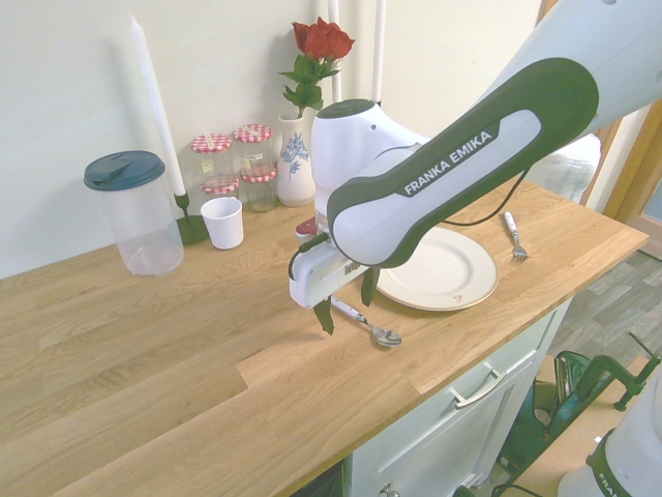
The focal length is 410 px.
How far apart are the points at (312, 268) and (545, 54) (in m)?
0.340
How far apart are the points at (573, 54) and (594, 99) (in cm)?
3.3
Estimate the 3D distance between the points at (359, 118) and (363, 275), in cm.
29.1
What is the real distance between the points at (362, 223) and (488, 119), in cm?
13.7
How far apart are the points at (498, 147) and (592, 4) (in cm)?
10.5
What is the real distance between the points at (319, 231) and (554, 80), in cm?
33.3
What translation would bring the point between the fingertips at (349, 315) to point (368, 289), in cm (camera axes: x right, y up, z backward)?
3.2, 4.3, 0.6
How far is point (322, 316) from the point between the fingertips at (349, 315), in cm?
6.5
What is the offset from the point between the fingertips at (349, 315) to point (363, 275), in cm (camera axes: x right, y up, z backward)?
2.3, 6.6, 1.2
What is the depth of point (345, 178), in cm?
47.3
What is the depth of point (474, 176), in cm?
32.1
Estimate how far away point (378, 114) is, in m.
0.450
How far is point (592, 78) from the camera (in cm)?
27.0
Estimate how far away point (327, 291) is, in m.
0.571
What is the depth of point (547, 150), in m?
0.294
